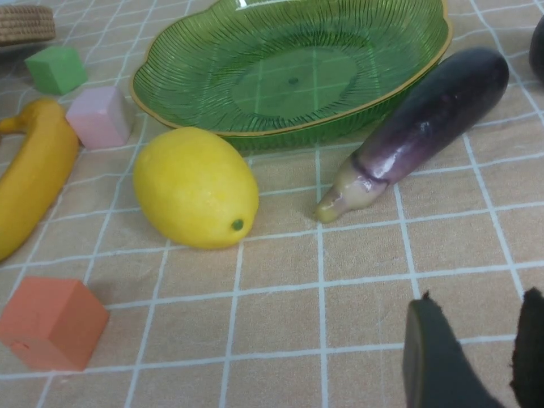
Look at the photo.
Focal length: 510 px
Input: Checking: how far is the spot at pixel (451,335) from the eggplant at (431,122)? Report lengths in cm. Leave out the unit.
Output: 22.6
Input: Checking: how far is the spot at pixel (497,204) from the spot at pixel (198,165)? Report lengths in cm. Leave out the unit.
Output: 16.8
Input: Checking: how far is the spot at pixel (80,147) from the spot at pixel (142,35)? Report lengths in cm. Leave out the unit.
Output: 20.0
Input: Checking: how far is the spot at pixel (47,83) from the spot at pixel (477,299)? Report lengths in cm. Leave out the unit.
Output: 44.3
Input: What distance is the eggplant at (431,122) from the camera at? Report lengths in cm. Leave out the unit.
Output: 29.9
